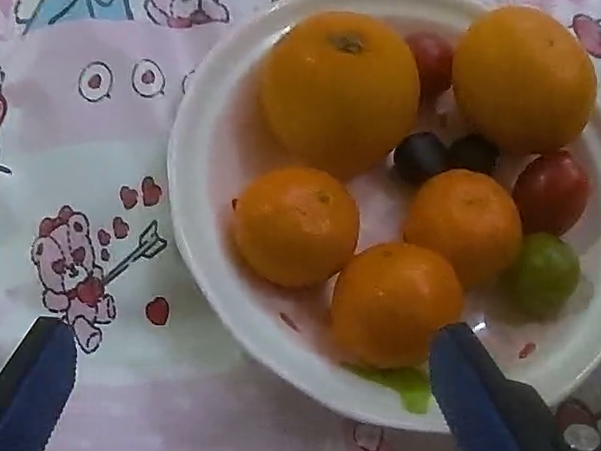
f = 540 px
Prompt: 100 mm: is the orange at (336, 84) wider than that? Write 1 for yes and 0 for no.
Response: 0

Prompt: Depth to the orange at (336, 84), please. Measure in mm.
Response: 182

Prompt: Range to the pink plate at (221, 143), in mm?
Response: 208

